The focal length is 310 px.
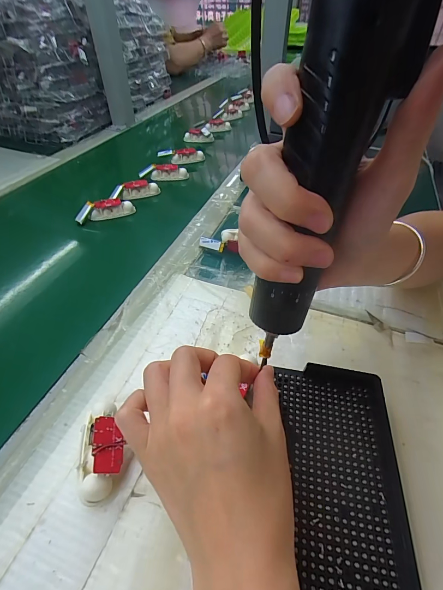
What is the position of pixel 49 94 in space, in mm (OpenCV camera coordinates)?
(-322, -377, 575)

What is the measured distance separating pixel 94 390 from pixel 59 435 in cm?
3.8

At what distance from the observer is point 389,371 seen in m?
0.266

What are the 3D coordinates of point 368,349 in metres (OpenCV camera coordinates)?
(0.137, 0.051, 0.286)

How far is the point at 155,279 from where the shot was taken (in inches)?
13.57

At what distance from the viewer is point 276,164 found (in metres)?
0.132

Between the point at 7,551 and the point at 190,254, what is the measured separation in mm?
296

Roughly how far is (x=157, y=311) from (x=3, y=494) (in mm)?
177

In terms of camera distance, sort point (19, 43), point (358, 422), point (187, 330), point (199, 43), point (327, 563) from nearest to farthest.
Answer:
point (327, 563) → point (358, 422) → point (187, 330) → point (19, 43) → point (199, 43)

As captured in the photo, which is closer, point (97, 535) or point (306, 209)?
point (306, 209)

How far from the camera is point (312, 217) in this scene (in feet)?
0.431

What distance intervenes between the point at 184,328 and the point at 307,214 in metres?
0.193

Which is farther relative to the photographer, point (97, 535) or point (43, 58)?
point (43, 58)

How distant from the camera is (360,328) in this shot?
0.303 meters

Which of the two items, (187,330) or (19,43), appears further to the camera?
(19,43)

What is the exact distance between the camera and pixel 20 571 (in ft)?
0.560

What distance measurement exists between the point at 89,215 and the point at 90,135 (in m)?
0.352

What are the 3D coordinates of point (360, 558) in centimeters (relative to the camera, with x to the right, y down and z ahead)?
(7.6, 14.5, 16.8)

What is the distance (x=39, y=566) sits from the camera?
0.173m

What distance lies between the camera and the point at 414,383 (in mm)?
258

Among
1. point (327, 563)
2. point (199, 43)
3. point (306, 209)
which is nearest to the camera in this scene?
point (306, 209)

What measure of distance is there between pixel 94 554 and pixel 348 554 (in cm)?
14.4

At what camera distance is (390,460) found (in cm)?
20.5
